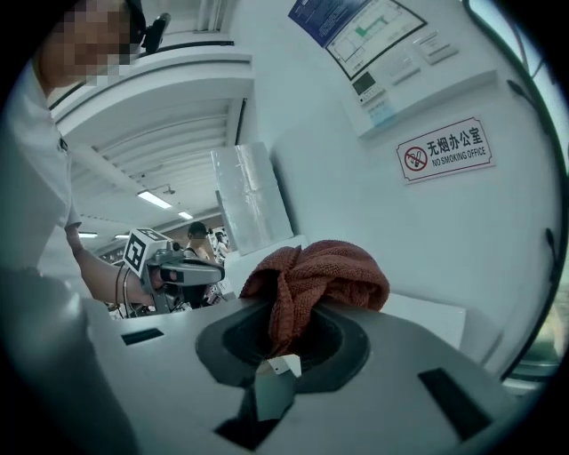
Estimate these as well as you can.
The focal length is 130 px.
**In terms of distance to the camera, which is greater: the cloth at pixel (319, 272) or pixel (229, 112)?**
Pixel (229, 112).

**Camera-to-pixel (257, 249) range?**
757 mm.

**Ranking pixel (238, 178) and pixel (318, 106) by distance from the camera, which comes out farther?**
Pixel (238, 178).

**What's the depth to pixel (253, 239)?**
782 mm.

